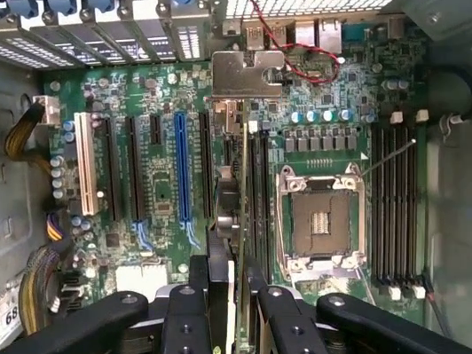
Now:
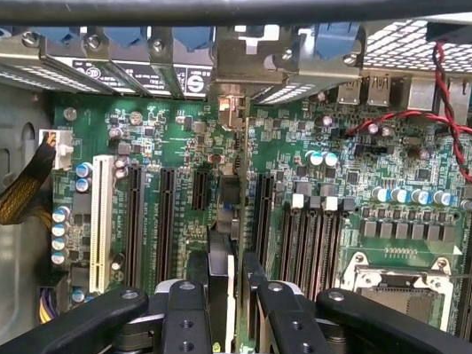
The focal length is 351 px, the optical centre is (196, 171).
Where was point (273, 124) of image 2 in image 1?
[206, 74]
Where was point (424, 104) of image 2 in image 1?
[308, 41]
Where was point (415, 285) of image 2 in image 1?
[334, 187]
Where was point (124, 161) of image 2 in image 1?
[97, 114]
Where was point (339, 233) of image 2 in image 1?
[266, 151]
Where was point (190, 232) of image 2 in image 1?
[154, 164]
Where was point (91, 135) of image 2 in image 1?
[72, 100]
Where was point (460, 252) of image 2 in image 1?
[366, 157]
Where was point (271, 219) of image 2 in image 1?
[213, 147]
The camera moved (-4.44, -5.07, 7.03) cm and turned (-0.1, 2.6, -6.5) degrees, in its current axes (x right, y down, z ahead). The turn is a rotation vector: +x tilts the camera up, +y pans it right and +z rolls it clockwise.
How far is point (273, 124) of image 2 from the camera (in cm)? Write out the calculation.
Same point in image 1: (206, 74)
Lens distortion: small
Without the rotation = (206, 74) rotated by (0.1, -2.6, 6.5) degrees = (201, 74)
Disparity in x = 201 - 273 = -72 px
Pixels from centre = 201 - 196 = 5 px
Depth = (focal length * move right - pixels from centre * move ahead) / disparity = (351 * (-4.44) - 5 * 7.03) / (-72) = (-1558.44 - 35.15) / (-72) = -1593.59 / (-72) = 22.1 cm
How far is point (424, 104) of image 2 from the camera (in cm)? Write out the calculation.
Same point in image 1: (308, 41)
Lens distortion: small
Without the rotation = (308, 41) rotated by (0.1, -2.6, 6.5) degrees = (305, 55)
Disparity in x = 305 - 424 = -119 px
Pixels from centre = 305 - 196 = 109 px
Depth = (focal length * move right - pixels from centre * move ahead) / disparity = (351 * (-4.44) - 109 * 7.03) / (-119) = (-1558.44 - 766.27) / (-119) = -2324.71 / (-119) = 19.5 cm
